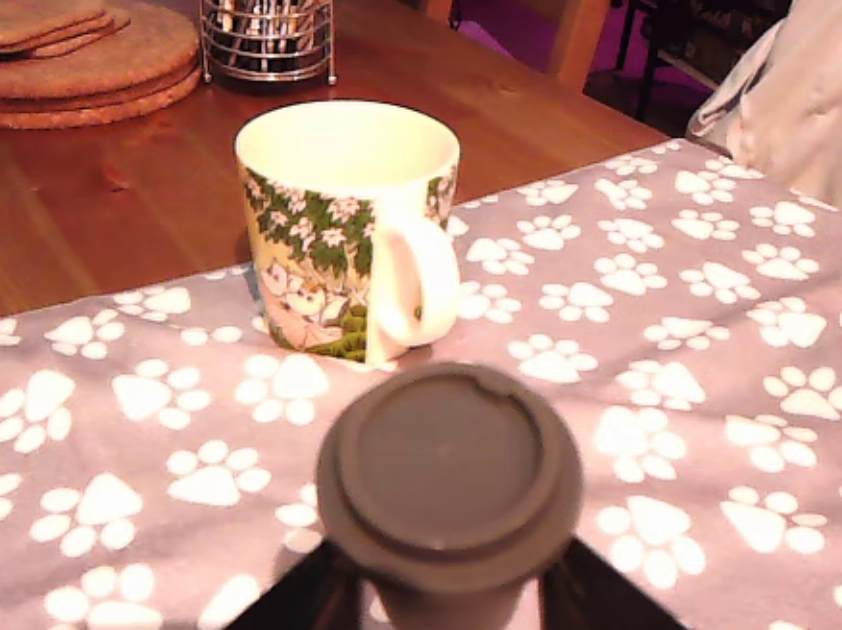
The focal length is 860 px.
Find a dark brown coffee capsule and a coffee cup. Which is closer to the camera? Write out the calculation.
Dark brown coffee capsule: pixel (450, 479), depth ~ 11.1 cm
Coffee cup: pixel (345, 223), depth ~ 29.9 cm
Comparison: 11.1 < 29.9
Answer: dark brown coffee capsule
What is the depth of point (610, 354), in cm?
35.5
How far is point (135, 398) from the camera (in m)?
0.315
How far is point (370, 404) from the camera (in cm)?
11.9
